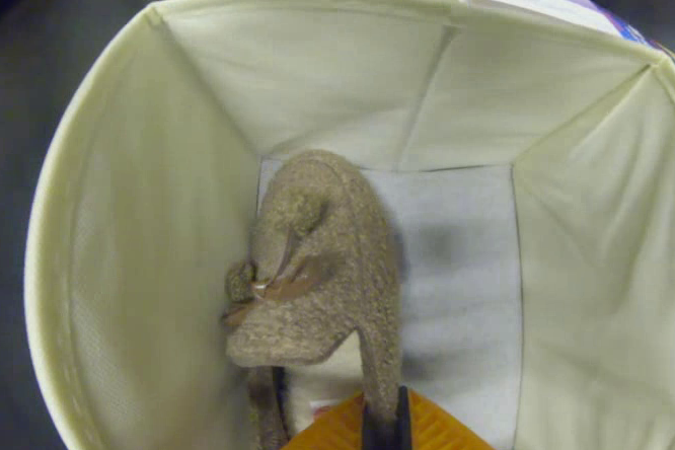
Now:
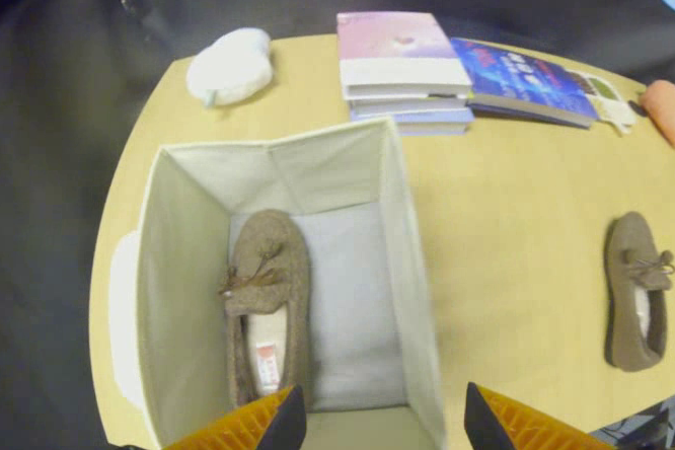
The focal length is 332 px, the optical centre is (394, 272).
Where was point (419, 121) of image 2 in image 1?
hidden
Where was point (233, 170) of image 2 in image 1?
[313, 66]
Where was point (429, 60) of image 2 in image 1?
[567, 2]
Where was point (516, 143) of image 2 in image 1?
hidden
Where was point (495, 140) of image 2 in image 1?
hidden
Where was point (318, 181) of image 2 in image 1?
[465, 121]
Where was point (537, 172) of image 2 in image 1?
hidden
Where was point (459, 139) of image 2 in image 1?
hidden
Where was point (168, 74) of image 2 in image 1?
out of view
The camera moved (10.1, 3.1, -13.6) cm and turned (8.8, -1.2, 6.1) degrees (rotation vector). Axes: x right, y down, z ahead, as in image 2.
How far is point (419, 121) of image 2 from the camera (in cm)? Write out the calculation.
Same point in image 1: hidden, so can't triangulate
Depth by eye ≈ 39.1 cm
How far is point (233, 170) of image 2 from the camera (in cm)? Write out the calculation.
Same point in image 1: (313, 66)
Lens distortion: too large to triangulate
Depth by eye ≈ 24.9 cm
